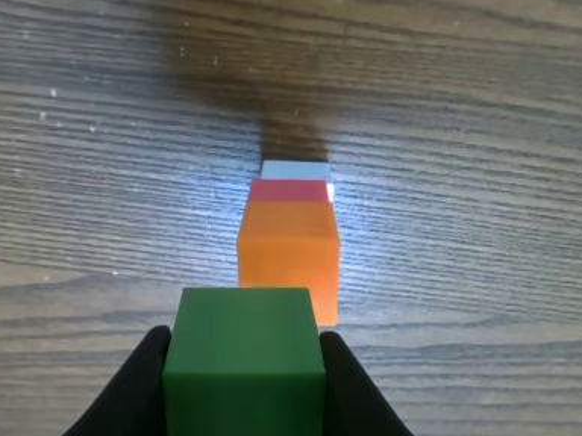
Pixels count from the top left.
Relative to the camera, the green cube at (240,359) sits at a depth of 8 cm.
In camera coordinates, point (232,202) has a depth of 20 cm.
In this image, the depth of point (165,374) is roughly 8 cm.
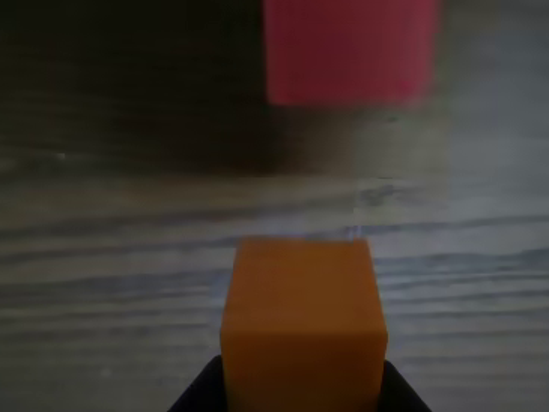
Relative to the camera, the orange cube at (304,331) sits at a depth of 8 cm.
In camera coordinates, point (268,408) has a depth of 9 cm.
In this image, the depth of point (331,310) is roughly 8 cm.
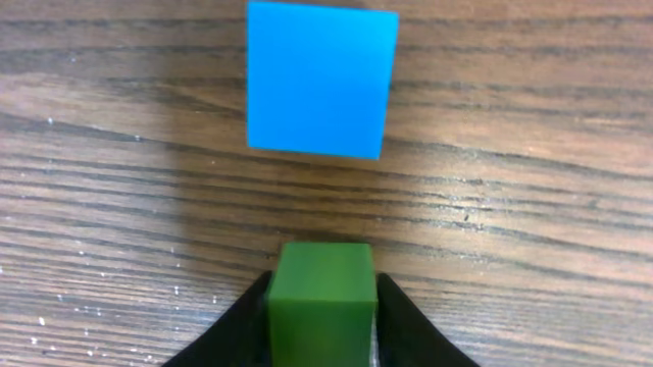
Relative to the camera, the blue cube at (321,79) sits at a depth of 7 cm.
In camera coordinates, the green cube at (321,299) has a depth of 8 cm.
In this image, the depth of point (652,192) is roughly 9 cm.
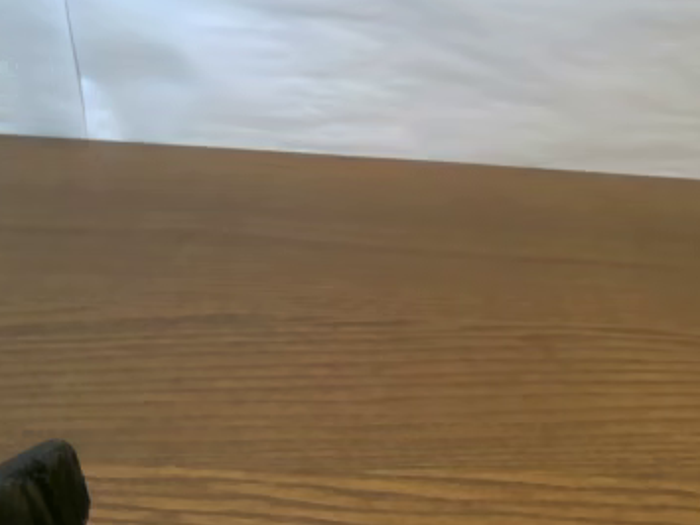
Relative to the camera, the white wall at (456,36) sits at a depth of 57 cm.
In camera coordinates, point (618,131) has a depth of 62 cm.
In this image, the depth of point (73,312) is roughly 41 cm.
